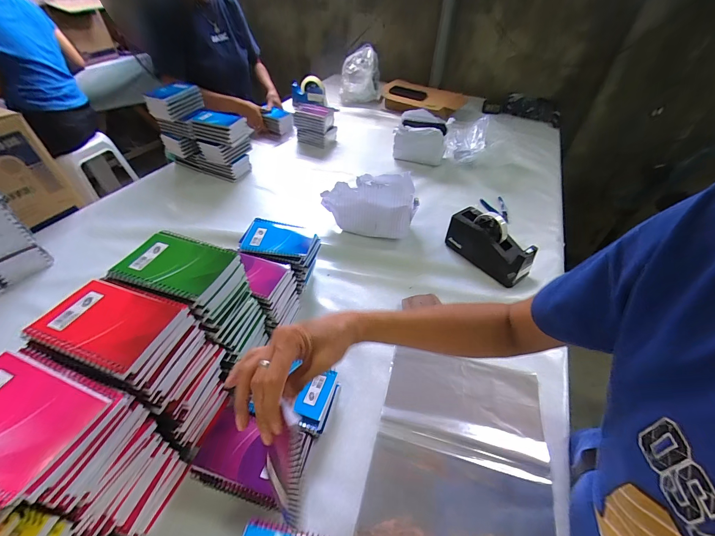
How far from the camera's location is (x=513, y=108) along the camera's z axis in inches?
60.47

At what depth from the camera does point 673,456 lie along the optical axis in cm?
20.2

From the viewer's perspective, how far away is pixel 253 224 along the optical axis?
0.62 metres

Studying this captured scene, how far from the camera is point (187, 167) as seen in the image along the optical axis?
1.07 metres

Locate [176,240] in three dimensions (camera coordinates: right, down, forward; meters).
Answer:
(-0.251, -0.038, 0.422)

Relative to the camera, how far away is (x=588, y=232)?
1631mm

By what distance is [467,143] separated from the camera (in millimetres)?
1103

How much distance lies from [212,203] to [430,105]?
1.09 m

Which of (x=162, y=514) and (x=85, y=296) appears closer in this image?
(x=85, y=296)

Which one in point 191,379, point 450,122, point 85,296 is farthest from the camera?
point 450,122

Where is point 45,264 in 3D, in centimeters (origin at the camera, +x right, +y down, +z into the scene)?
(-72.0, -0.9, 70.5)

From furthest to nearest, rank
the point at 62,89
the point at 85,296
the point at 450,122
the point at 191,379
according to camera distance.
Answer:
the point at 62,89, the point at 450,122, the point at 191,379, the point at 85,296

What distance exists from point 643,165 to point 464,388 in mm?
1492

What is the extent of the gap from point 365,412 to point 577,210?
1.76m

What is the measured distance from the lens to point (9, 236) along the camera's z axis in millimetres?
648

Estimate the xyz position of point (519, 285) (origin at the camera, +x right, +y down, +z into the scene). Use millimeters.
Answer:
(381, 42, 718)

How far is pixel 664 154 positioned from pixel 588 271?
1581 millimetres

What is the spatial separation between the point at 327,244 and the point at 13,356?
1.887 ft

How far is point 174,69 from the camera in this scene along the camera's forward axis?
3.782 ft

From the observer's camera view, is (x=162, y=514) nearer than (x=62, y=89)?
Yes

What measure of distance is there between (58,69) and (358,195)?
1863 millimetres

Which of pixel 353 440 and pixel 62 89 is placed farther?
pixel 62 89

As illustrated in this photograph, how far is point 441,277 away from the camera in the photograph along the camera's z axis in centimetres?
72.2
